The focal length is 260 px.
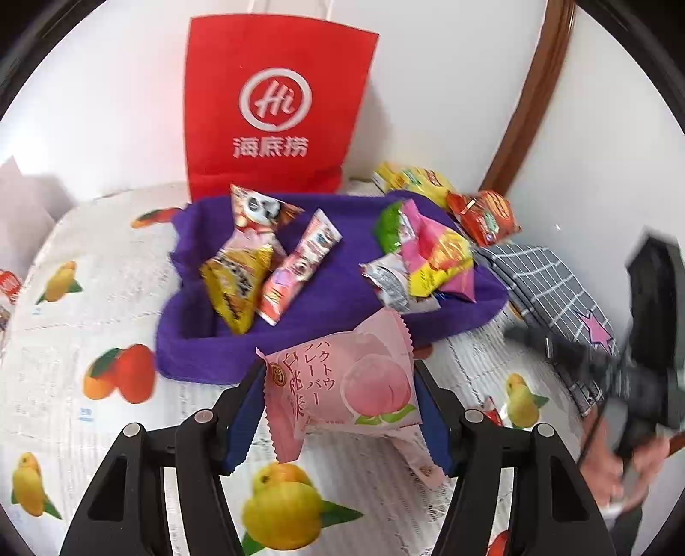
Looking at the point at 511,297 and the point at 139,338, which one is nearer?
the point at 139,338

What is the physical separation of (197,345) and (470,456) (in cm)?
16.4

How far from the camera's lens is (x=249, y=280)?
0.20 meters

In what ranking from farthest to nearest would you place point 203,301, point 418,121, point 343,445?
point 418,121, point 203,301, point 343,445

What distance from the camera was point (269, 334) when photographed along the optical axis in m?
0.18

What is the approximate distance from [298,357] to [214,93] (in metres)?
0.30

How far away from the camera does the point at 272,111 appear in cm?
25.0

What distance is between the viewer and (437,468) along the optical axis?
147 millimetres

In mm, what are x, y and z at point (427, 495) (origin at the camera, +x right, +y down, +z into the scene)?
(65, 146, 144)

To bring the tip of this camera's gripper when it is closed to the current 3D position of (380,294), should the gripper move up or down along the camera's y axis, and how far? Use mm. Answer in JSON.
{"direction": "up", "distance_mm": 37}

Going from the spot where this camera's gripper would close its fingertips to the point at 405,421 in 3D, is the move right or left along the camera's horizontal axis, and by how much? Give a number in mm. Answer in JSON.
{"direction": "right", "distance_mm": 27}

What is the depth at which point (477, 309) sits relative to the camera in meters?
0.24

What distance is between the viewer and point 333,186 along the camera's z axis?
14.68 inches

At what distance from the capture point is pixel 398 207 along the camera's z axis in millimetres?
290

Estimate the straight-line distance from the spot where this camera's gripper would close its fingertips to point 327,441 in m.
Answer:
0.08

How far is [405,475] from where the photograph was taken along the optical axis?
0.15m

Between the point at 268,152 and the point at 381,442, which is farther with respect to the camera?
the point at 268,152

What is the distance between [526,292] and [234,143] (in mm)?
427

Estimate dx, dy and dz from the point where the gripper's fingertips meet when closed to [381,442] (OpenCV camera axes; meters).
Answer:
(0.032, 0.072, 0.041)

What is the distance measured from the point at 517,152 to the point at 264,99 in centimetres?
62.4

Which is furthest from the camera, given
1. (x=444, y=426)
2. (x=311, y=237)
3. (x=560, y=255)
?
(x=560, y=255)

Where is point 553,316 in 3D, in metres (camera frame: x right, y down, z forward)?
(0.296, 0.027, 0.272)

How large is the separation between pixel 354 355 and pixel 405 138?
1.660 feet

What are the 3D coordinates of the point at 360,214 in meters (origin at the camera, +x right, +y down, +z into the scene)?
(0.031, -0.114, 0.351)

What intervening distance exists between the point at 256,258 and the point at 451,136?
0.52 m

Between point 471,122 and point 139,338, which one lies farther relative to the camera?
point 471,122

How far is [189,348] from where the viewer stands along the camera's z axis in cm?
15.4
